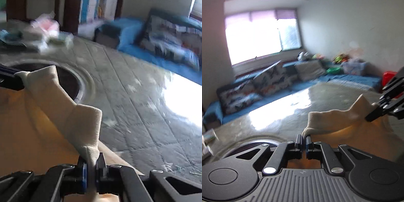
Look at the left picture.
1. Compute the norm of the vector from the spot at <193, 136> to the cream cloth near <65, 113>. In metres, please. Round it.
Just about 0.30 metres.
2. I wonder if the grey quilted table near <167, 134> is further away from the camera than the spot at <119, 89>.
No.
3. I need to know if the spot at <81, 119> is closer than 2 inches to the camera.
No.
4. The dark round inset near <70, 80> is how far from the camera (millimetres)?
The dark round inset near <70, 80> sits about 453 millimetres away.
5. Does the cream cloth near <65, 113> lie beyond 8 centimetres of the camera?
Yes.
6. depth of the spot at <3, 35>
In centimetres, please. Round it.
57 centimetres.
